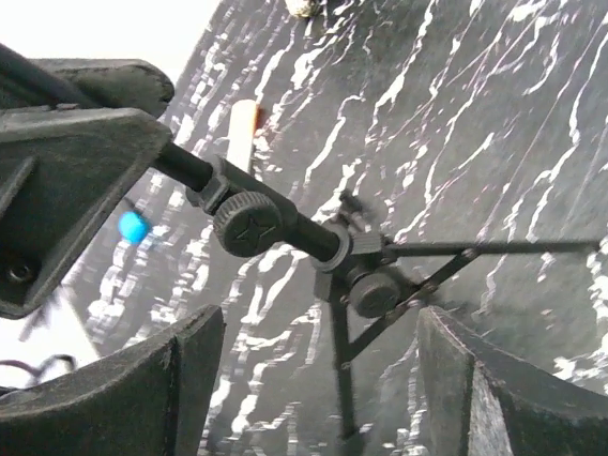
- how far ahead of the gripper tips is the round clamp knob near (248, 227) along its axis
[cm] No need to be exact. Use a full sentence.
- Along the tool axis, the round clamp knob near (248, 227) sits beyond the tool tip by 2 cm.
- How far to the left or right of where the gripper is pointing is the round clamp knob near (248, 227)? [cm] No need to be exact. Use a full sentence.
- For the fingers to line up with the round clamp knob near (248, 227), the hand should shift 2 cm left.
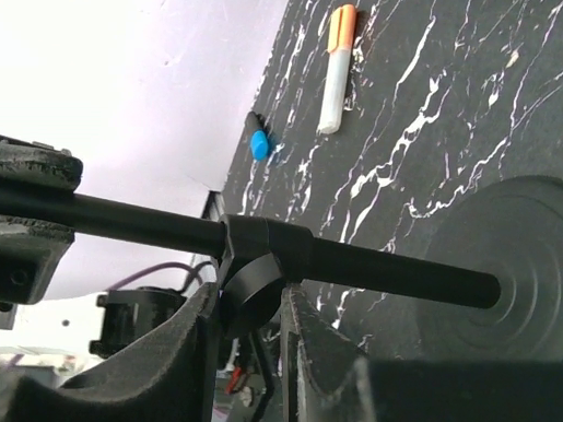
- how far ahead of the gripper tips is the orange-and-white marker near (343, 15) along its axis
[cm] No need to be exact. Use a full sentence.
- Along the tool axis, the orange-and-white marker near (343, 15) sits beyond the tool tip by 34 cm.
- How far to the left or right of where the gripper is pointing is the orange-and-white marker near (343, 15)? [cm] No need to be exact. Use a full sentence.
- For the fingers to line up with the orange-and-white marker near (343, 15), the hand should shift 7 cm right.
